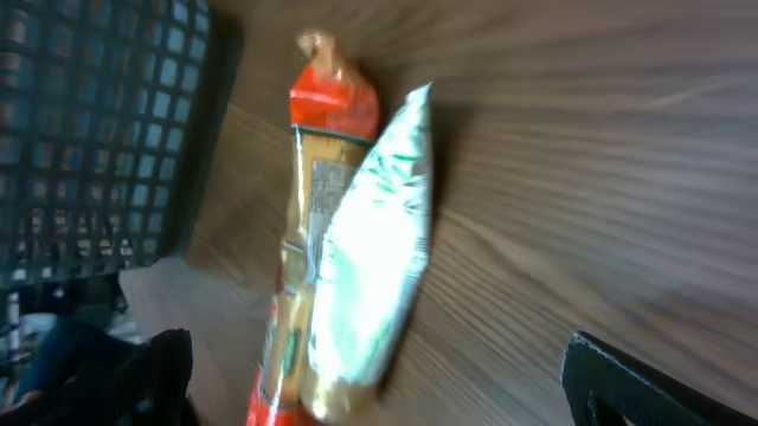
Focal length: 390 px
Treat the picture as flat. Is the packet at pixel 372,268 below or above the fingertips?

above

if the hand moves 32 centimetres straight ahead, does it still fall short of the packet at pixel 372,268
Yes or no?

no

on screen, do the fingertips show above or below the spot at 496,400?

above

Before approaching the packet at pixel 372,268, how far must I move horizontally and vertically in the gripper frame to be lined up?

left by 0.3 centimetres; down by 7.1 centimetres

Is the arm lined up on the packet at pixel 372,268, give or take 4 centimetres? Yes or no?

no

